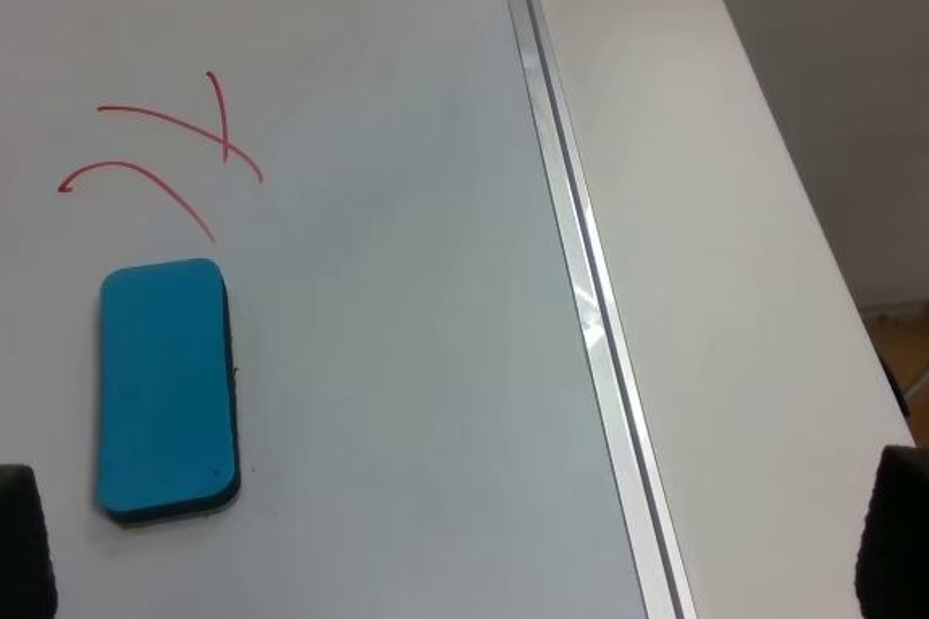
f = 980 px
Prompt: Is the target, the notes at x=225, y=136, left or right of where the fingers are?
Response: The notes at x=225, y=136? left.

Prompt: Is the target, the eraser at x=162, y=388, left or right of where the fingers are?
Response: The eraser at x=162, y=388? left.

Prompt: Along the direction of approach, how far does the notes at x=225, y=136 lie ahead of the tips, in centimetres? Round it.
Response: Still 42 cm.

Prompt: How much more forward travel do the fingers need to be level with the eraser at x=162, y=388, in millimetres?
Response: Estimated 258 mm.

